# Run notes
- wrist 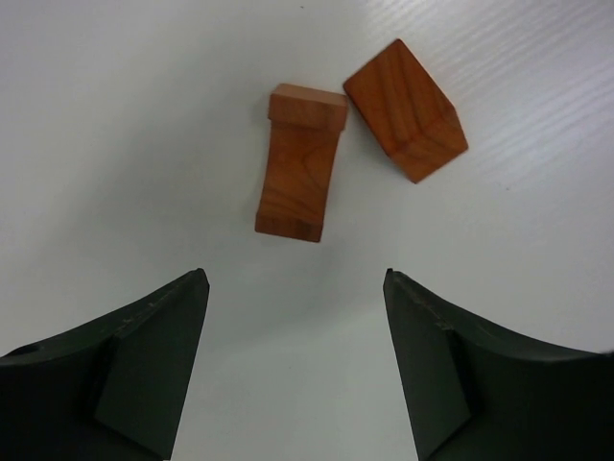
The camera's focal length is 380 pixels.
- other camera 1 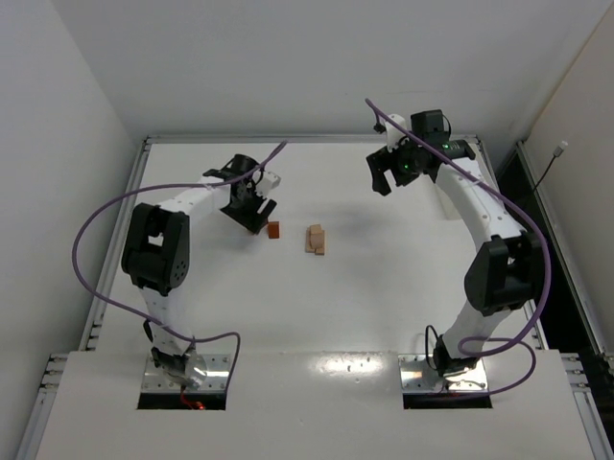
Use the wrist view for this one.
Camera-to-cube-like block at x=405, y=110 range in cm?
The cube-like block at x=405, y=110 lies at roughly 14.5 centimeters from the camera.
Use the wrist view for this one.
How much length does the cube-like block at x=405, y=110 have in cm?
The true length of the cube-like block at x=405, y=110, not its pixel size, is 5.5 centimeters.
